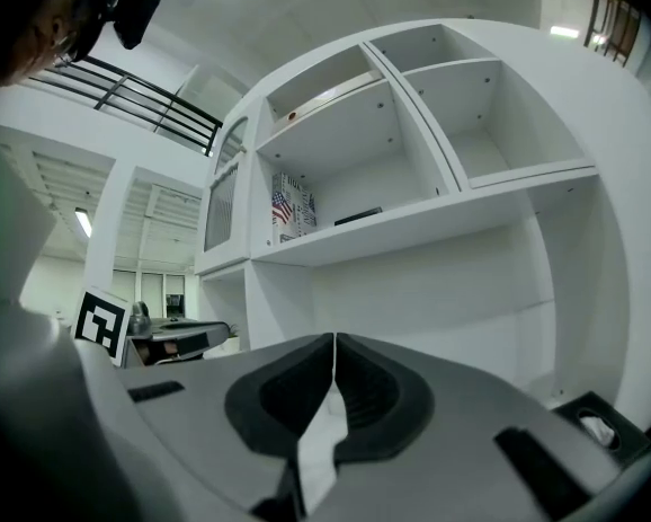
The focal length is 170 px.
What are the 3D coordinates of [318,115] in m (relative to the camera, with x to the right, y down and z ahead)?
(-0.022, -0.350, 0.330)

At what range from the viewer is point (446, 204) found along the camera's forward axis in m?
0.187

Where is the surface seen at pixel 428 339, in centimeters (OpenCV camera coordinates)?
(28.9, 22.8, 41.4)

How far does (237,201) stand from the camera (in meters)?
0.396

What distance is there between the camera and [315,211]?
586 mm

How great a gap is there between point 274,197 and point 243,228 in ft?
0.466

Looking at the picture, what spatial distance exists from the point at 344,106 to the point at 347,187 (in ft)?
0.835

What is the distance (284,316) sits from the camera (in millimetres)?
417

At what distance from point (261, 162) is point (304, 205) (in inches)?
7.33

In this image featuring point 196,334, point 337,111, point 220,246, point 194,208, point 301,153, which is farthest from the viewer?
point 194,208

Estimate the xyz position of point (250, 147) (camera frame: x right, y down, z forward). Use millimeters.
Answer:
(-224, -329, 417)

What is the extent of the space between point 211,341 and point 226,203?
386 mm

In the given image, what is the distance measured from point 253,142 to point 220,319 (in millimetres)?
567

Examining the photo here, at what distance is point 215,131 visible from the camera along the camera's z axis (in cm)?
198.8

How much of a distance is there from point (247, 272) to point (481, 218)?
49.0 centimetres

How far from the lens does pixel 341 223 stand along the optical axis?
0.518 metres

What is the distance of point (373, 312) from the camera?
0.508m

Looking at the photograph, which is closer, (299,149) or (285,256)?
(285,256)

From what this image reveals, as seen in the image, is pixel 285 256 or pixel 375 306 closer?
pixel 285 256

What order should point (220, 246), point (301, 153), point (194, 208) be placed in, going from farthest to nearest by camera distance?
point (194, 208), point (301, 153), point (220, 246)

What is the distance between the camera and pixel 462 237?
39.1 centimetres

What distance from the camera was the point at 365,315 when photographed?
52.1 cm

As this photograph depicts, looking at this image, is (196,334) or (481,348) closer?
(196,334)
